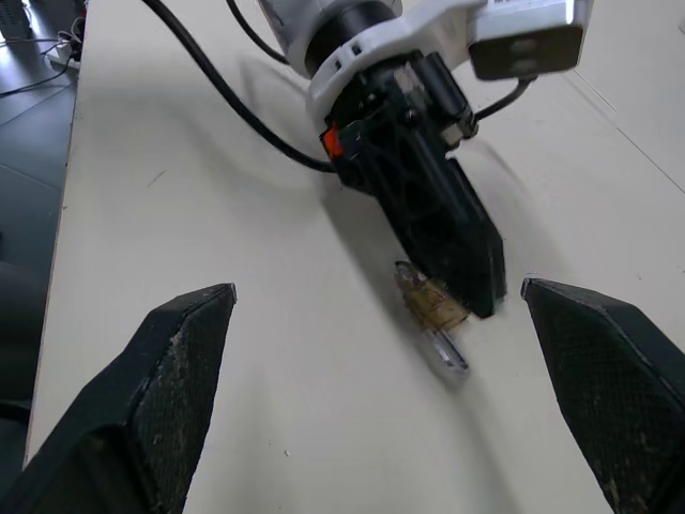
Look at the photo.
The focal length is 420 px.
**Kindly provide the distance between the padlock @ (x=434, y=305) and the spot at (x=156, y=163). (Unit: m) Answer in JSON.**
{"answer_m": 0.168}

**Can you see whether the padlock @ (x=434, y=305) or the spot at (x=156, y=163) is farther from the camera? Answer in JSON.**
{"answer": "spot at (x=156, y=163)"}

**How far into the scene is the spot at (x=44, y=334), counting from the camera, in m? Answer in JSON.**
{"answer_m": 0.165}

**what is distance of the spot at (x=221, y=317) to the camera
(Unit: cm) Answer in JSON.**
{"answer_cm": 9.3}

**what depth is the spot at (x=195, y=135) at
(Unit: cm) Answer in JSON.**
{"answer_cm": 24.9}

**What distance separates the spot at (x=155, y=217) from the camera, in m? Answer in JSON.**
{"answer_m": 0.212}

